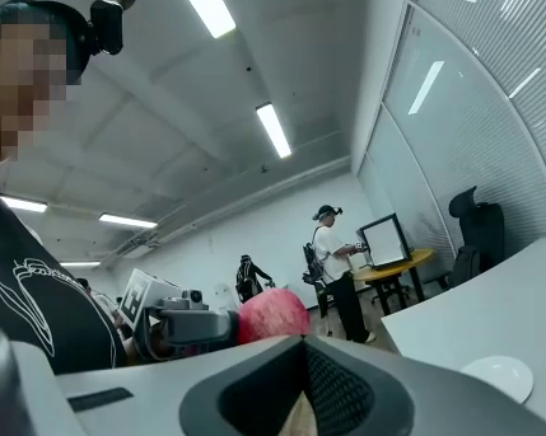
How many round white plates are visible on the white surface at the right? There is one round white plate.
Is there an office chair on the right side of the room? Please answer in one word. Yes
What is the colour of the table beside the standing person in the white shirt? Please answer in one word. Yellow
How far is the surface at <224, 300> from where the picture was taken? Answer in a sentence. The camera is 434 centimetres from the surface at <224, 300>.
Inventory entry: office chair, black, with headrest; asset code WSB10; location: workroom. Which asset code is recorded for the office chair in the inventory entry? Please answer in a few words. Asset code WSB10
